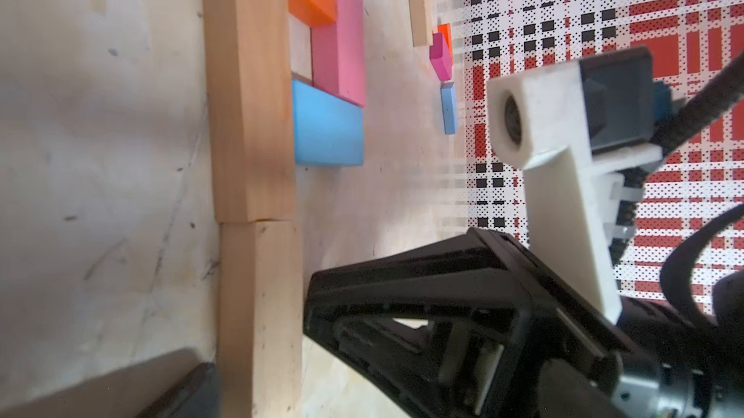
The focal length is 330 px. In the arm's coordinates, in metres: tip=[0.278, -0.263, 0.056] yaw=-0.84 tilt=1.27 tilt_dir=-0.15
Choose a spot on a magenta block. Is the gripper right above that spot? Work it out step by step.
Magenta block: pixel (338, 53)
Spot straight below the gripper: (282, 365)
Error right in the image ≈ 0.023 m
Error up in the image ≈ 0.117 m
Image right, in the arm's axes = (cos(yaw), sin(yaw)) = (cos(-0.84), sin(-0.84)) = (0.667, -0.745)
Image up, in the arm's axes = (-sin(yaw), cos(yaw)) = (0.745, 0.667)
Move = error right · image right + error up · image up = 0.023 · (0.667, -0.745) + 0.117 · (0.745, 0.667) = (0.103, 0.061) m
Goal = tip + move = (0.278, -0.263) + (0.103, 0.061) = (0.381, -0.202) m
Length of the move = √(0.103² + 0.061²) = 0.120 m
Lined up (within 0.02 m)? 0.120 ≥ 0.02, so no
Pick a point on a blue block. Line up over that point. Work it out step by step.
Blue block: pixel (328, 120)
Spot straight below the gripper: (282, 365)
Error right in the image ≈ 0.017 m
Error up in the image ≈ 0.085 m
Image right, in the arm's axes = (cos(yaw), sin(yaw)) = (cos(-0.84), sin(-0.84)) = (0.667, -0.745)
Image up, in the arm's axes = (-sin(yaw), cos(yaw)) = (0.745, 0.667)
Move = error right · image right + error up · image up = 0.017 · (0.667, -0.745) + 0.085 · (0.745, 0.667) = (0.075, 0.044) m
Goal = tip + move = (0.278, -0.263) + (0.075, 0.044) = (0.353, -0.219) m
Length of the move = √(0.075² + 0.044²) = 0.087 m
Lined up to begin with (within 0.02 m)? 0.087 ≥ 0.02, so no
